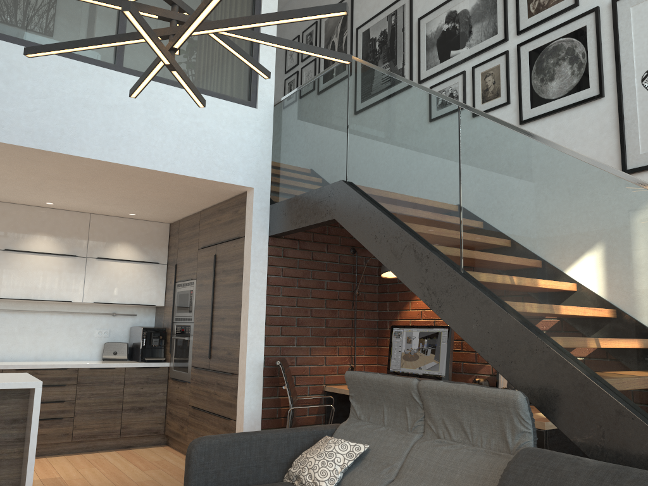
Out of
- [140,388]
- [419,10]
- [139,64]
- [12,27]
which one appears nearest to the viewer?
[12,27]

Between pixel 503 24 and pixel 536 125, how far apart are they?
94cm

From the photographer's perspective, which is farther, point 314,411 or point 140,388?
point 140,388

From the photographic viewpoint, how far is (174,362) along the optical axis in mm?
6428

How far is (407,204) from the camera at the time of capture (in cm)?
341

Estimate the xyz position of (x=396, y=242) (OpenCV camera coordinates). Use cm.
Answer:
(44, -1, 339)

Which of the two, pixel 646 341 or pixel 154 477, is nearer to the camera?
pixel 646 341

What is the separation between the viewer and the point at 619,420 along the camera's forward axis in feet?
7.18

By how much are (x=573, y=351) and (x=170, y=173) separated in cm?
315

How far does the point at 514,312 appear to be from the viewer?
2693mm

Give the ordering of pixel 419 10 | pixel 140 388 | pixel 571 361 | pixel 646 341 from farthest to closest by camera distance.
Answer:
pixel 140 388 > pixel 419 10 > pixel 571 361 > pixel 646 341

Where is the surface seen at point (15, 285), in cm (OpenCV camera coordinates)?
(-302, 42, 548)

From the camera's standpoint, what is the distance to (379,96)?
12.3ft

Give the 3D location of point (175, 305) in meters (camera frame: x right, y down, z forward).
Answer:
(-1.59, 0.67, 6.00)

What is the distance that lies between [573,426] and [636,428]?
0.87 ft

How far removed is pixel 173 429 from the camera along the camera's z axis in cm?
567

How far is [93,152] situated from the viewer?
4.03 meters

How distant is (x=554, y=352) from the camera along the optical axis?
2450 mm

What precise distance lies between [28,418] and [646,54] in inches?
182

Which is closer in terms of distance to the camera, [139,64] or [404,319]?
[139,64]

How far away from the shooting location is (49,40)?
3988 millimetres

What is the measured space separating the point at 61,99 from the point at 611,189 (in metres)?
3.53

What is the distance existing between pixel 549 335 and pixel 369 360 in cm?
283
